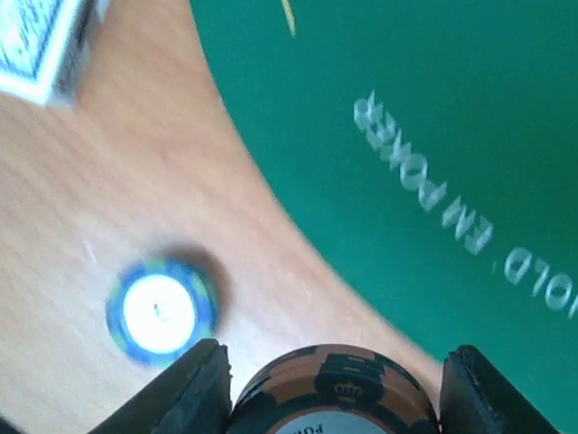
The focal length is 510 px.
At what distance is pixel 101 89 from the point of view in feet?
0.66

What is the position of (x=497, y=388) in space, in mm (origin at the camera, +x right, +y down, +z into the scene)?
(30, 24, 70)

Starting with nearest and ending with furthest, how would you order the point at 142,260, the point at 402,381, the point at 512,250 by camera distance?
1. the point at 402,381
2. the point at 512,250
3. the point at 142,260

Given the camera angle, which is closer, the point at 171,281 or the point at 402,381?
the point at 402,381

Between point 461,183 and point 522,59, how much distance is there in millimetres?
52

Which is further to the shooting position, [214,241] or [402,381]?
[214,241]

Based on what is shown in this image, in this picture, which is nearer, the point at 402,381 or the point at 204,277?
the point at 402,381

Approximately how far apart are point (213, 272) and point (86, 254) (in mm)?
51

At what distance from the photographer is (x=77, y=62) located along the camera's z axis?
19.7 centimetres

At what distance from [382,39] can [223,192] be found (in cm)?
8.5

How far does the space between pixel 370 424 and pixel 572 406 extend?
14.8 centimetres

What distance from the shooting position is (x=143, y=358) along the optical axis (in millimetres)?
192

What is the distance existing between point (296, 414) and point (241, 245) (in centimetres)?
12.3

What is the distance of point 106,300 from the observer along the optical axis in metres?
0.21

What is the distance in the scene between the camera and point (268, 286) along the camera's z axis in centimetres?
19.9

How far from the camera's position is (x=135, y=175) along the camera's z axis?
20.2cm

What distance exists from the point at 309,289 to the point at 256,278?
0.069 feet

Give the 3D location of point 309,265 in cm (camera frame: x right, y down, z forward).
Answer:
(0.8, 1.9, 19.6)

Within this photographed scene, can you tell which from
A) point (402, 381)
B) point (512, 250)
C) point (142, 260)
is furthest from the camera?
point (142, 260)

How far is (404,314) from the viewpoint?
0.19 metres

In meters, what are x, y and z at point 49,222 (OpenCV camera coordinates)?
(-0.094, 0.002, 0.208)

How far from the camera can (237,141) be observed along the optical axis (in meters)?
0.20

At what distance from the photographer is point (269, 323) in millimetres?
200
